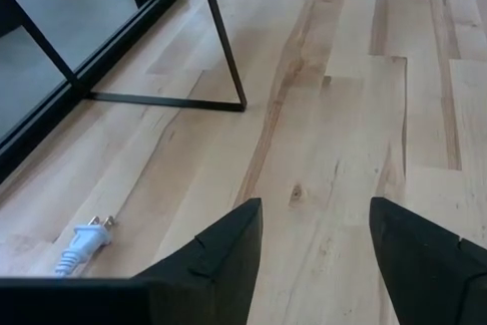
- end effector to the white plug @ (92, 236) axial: 10.2 cm
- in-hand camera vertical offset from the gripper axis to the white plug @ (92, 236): Down 8.2 cm
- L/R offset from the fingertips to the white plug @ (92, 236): Left 15.3 cm
